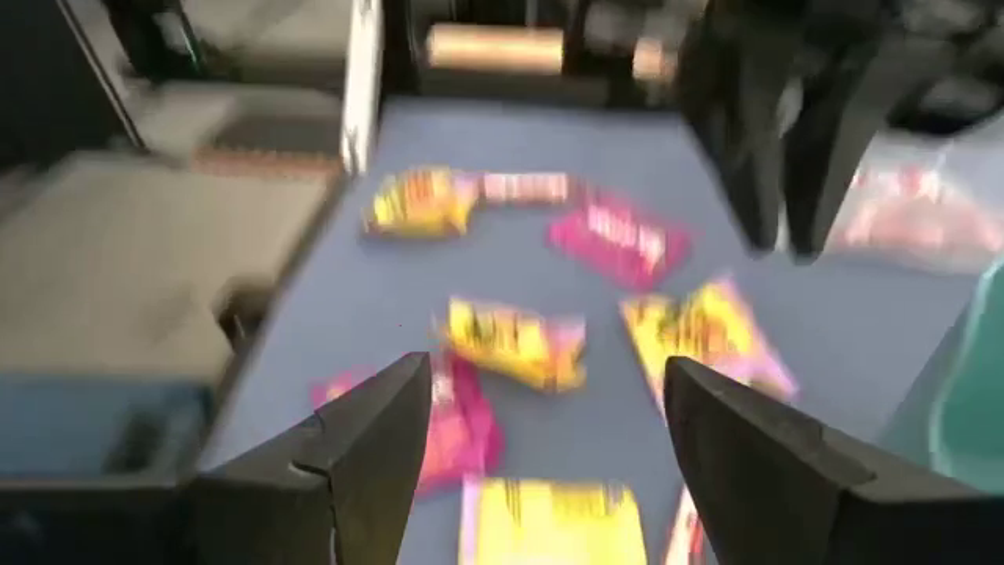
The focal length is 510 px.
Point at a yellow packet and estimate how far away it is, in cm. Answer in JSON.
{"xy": [531, 520], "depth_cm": 21.4}
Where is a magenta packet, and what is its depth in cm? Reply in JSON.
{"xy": [629, 244], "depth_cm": 34.5}
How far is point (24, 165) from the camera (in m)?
1.737
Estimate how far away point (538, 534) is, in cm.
21.0
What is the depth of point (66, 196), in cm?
166.6
